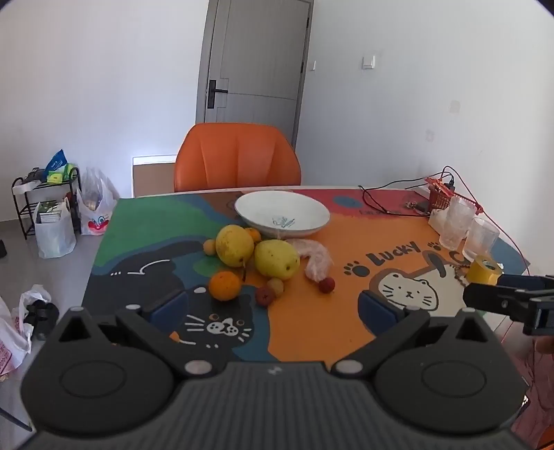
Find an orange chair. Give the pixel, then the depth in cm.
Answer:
(237, 158), 96.2 cm

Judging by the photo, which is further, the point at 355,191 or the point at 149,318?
the point at 355,191

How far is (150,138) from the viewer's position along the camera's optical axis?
1.744 m

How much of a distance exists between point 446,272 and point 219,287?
0.461 meters

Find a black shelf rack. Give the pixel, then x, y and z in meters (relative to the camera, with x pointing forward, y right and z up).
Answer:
(74, 183), at (1.503, -1.515, 0.357)

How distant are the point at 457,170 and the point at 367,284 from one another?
837mm

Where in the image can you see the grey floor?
[42, 273]

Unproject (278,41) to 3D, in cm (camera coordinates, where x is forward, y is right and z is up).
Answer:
(170.2, 4.4, 155.9)

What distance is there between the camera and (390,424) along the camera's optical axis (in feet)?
0.123

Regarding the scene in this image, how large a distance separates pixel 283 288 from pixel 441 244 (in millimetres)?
473

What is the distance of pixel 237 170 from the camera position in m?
0.972

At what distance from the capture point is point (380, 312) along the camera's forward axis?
0.108 meters

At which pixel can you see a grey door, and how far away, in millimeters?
[256,59], 1730 millimeters

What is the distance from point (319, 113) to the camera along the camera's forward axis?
179.5cm

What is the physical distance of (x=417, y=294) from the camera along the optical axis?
15.34 inches

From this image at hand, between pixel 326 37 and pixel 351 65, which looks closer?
pixel 351 65

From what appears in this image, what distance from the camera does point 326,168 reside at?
1.816m

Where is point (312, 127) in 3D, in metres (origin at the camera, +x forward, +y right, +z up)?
(1.929, 0.309, 0.826)

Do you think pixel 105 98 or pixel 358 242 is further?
pixel 105 98

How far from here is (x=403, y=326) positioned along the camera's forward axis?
7.5 centimetres

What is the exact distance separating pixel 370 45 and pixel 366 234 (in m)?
1.327
